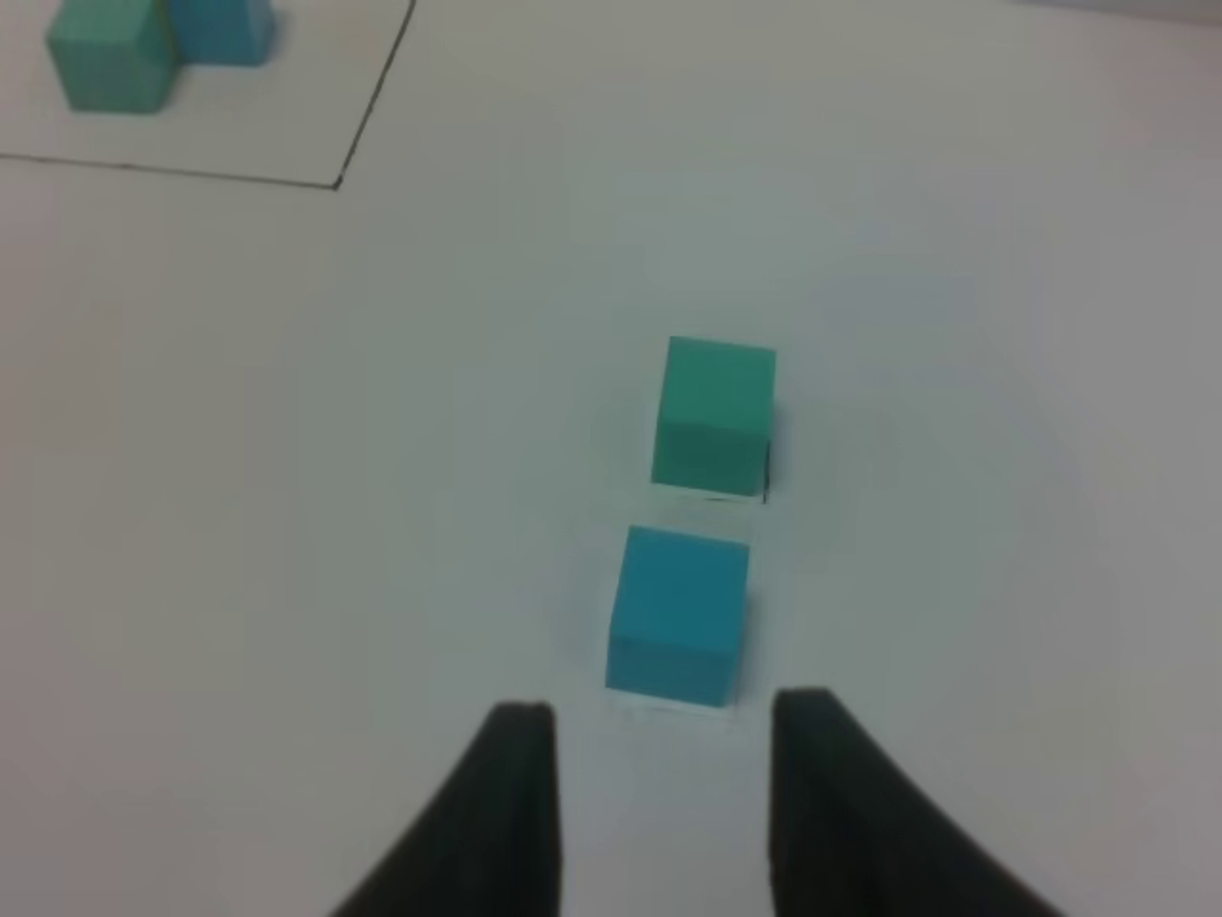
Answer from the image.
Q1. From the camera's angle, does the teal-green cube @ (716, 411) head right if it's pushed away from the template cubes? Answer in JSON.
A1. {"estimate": "yes"}

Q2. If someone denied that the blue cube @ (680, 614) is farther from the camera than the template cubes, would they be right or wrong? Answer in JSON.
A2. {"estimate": "right"}

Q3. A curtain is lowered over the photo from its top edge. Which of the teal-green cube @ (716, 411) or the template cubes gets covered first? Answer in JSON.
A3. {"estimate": "the template cubes"}

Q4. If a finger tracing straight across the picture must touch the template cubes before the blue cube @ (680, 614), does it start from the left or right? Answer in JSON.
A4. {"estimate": "left"}

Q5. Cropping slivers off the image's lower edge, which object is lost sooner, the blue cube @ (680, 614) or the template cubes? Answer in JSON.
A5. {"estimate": "the blue cube"}

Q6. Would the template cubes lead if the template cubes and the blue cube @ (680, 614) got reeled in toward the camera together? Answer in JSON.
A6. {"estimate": "no"}

